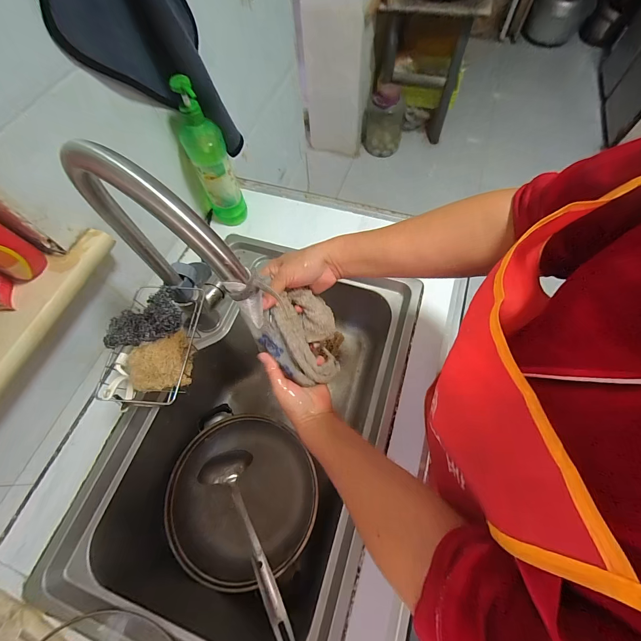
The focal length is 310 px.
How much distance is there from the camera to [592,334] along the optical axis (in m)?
0.181

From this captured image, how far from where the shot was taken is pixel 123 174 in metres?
0.216

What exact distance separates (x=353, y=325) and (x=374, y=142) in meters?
1.846

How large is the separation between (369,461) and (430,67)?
9.077 feet

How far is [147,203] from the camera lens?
0.220 m

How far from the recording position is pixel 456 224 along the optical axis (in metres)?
0.334

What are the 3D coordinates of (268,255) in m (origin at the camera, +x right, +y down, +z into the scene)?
(-0.118, -0.146, 0.684)

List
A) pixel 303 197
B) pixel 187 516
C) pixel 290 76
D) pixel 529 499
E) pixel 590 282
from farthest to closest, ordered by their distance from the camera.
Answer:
1. pixel 290 76
2. pixel 303 197
3. pixel 187 516
4. pixel 590 282
5. pixel 529 499

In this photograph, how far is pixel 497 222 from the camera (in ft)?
1.040

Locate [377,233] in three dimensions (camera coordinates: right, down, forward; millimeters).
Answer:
(70, -107, 375)

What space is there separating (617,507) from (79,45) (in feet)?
2.144

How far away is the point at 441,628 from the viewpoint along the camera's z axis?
0.202 metres

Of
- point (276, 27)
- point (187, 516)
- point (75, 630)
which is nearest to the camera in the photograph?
point (75, 630)

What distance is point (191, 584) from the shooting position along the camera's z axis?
540mm

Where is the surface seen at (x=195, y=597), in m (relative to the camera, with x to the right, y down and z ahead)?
(-0.215, 0.476, 0.525)

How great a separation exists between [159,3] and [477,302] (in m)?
0.567

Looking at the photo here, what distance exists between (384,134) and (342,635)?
2.324 m

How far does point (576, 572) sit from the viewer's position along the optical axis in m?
0.128

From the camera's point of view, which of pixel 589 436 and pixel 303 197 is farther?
pixel 303 197

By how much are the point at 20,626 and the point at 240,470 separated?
343 mm

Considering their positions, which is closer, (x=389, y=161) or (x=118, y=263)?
(x=118, y=263)

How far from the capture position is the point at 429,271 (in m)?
0.370

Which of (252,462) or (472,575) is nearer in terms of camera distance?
(472,575)
